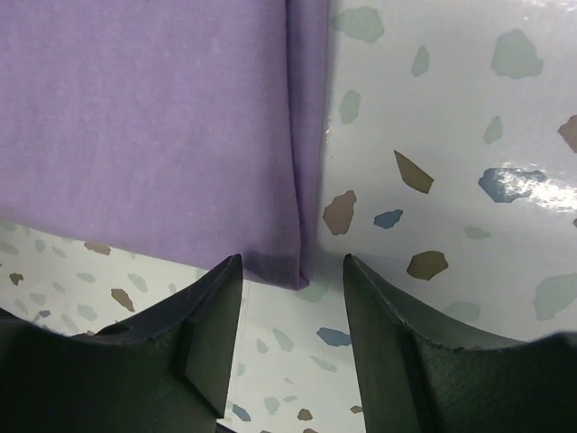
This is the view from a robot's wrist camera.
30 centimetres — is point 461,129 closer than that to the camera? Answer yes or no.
yes

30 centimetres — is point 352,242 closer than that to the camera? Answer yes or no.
yes

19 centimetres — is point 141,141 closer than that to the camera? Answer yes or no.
yes

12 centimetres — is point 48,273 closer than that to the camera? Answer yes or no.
no

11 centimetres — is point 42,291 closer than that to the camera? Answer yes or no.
no

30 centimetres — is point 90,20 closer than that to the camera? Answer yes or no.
yes

